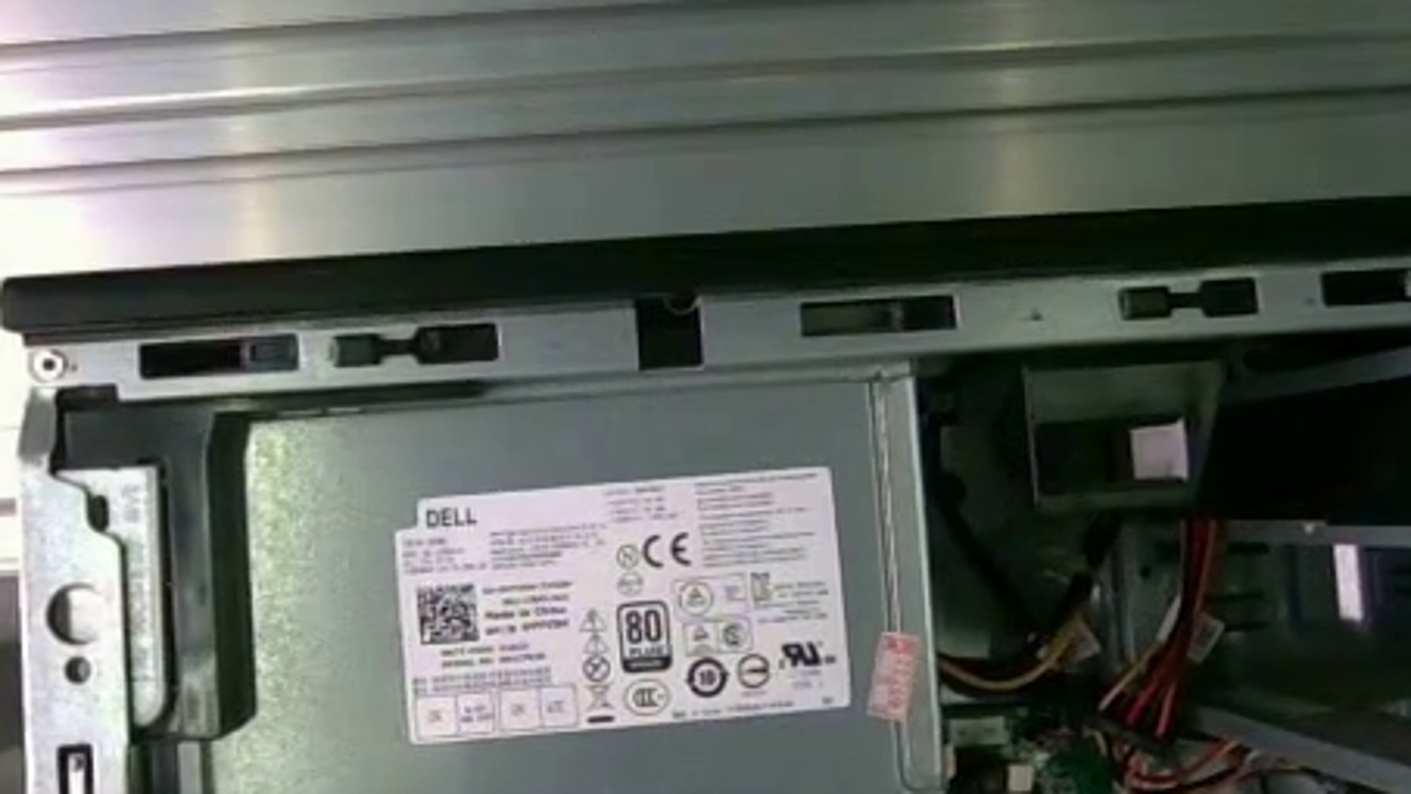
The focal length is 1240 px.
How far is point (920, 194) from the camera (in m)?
0.384
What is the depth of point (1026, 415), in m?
0.222
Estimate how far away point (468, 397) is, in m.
0.217
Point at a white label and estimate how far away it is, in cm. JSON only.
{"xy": [658, 602], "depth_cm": 21.7}
